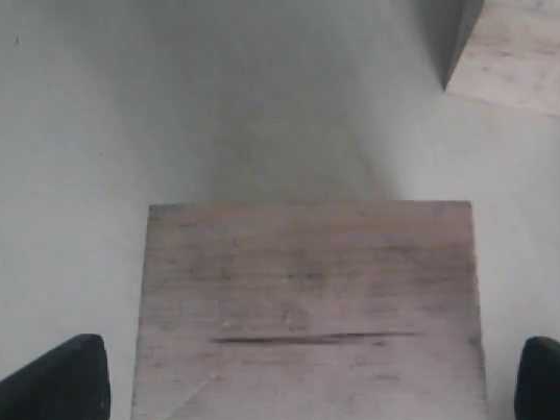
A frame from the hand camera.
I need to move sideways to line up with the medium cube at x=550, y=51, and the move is 7.9 cm to the right.
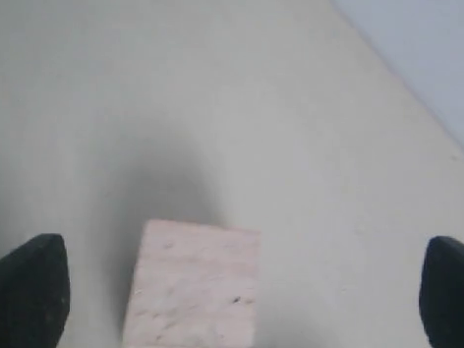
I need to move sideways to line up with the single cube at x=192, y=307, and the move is 2.3 cm to the left.
